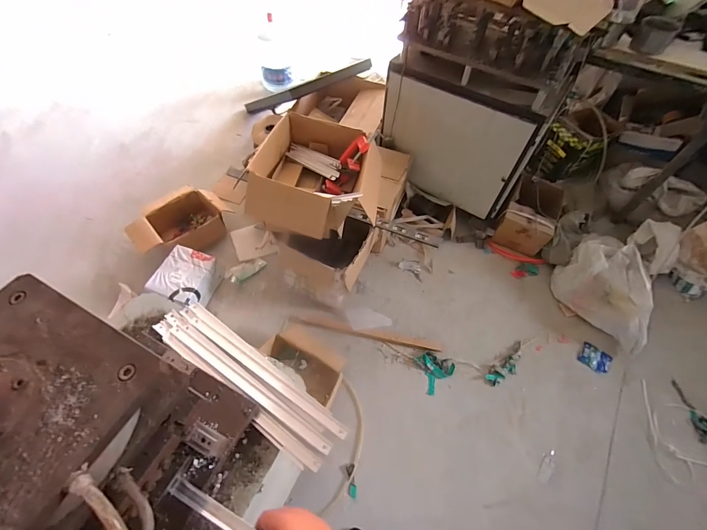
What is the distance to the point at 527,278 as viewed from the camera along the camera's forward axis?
177.7cm

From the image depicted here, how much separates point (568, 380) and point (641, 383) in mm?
311

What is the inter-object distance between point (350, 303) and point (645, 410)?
136.0cm

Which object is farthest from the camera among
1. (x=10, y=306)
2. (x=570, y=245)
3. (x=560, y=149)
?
(x=560, y=149)

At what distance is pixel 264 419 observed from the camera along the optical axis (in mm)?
536

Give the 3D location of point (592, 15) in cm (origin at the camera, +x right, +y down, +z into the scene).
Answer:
(78.3, -81.8, 108.7)

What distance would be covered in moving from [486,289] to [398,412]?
801 millimetres

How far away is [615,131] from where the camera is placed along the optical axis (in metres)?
1.948

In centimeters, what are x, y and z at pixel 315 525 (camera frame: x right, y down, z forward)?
(-4.5, 30.5, 38.1)

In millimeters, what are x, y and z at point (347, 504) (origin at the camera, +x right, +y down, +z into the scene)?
(-21, 862, 1175)

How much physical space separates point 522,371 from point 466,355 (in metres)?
0.256

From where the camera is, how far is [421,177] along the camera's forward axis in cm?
183.9

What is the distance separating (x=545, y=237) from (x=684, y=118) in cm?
105.8

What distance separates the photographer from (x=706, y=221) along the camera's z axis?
1.632m

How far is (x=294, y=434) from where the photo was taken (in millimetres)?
513

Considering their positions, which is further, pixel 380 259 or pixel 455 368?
pixel 380 259

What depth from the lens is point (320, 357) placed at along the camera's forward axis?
1.415m

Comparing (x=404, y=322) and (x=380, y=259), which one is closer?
(x=404, y=322)

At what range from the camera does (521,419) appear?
55.12 inches

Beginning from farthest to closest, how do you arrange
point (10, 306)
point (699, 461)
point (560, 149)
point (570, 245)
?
point (560, 149) → point (570, 245) → point (699, 461) → point (10, 306)

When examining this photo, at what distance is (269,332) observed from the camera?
164.2 centimetres

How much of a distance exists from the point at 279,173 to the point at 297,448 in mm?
1027

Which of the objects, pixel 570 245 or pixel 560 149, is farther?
pixel 560 149
